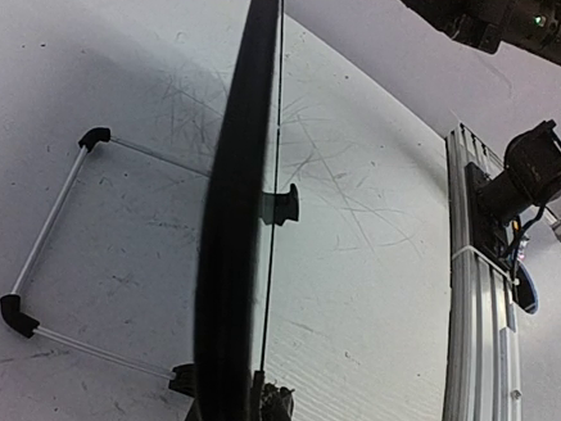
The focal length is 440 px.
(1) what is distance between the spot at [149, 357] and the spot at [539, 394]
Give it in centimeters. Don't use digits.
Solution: Forty-four centimetres.
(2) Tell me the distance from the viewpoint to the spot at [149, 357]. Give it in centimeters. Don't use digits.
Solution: Twenty-four centimetres.
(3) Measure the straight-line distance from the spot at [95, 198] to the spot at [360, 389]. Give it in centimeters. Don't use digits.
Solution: Twenty-three centimetres.
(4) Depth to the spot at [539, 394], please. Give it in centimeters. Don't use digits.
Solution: Forty-two centimetres.
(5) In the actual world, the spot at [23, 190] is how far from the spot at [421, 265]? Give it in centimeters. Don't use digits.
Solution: Thirty-seven centimetres.
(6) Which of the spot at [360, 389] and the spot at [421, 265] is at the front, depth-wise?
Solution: The spot at [360, 389].
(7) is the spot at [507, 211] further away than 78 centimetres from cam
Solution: No.
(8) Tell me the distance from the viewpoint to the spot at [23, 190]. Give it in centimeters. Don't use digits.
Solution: Twenty-five centimetres.
